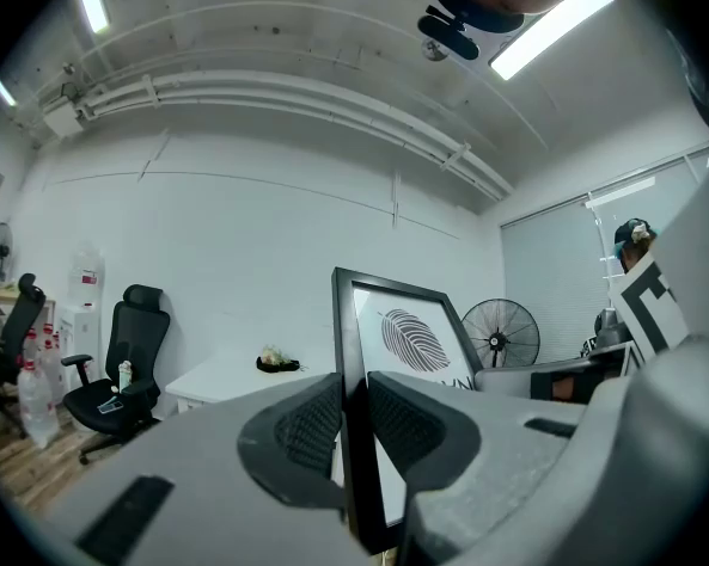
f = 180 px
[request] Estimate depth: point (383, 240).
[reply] Approximately 162 cm.
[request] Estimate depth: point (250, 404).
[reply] Approximately 6 cm.
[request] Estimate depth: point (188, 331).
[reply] Approximately 102 cm.
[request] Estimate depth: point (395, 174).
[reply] Approximately 180 cm.
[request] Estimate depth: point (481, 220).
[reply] Approximately 214 cm.
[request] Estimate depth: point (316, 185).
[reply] Approximately 149 cm.
